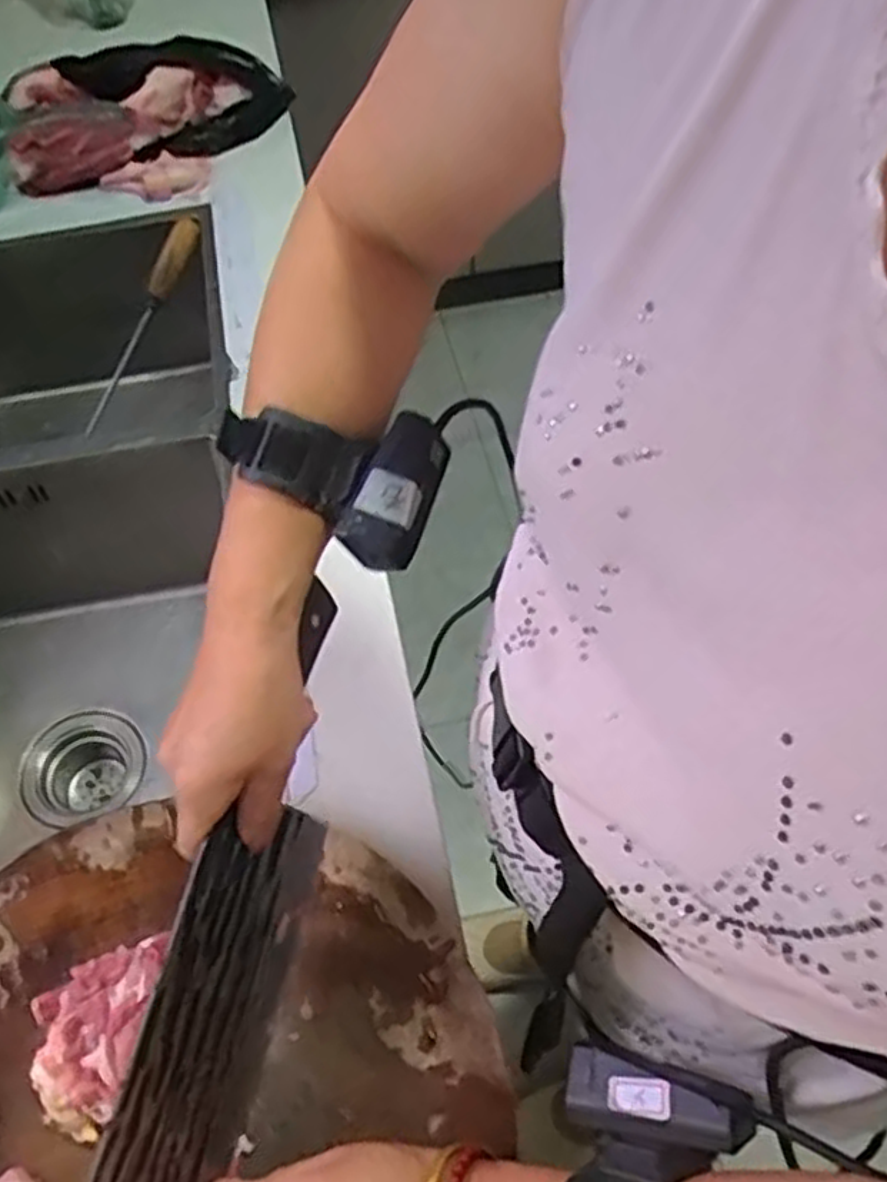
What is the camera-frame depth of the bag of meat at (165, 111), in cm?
102.3
